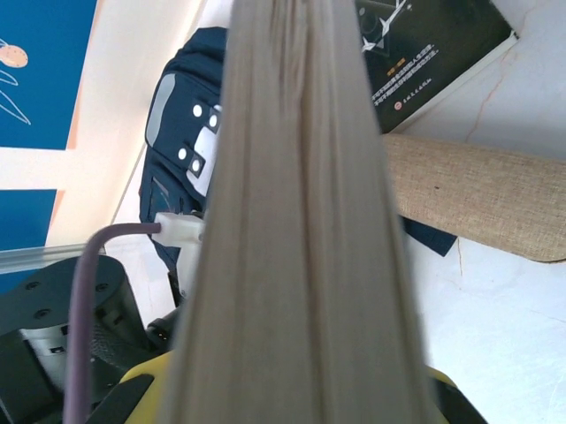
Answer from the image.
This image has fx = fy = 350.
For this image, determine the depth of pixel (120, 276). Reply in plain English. Somewhere near 7.0 inches.
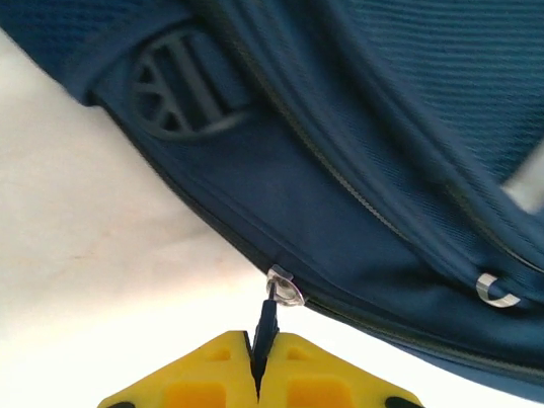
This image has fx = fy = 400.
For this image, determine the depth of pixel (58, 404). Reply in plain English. Somewhere near 5.5 inches.
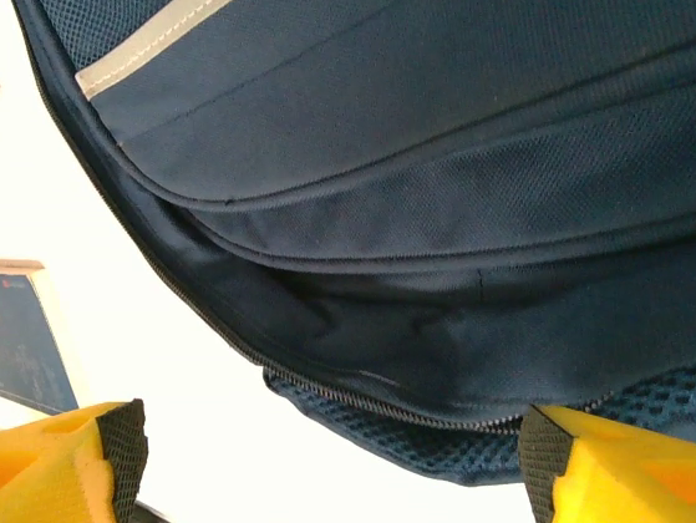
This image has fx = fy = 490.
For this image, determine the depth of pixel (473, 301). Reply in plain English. Somewhere near 5.3 inches.
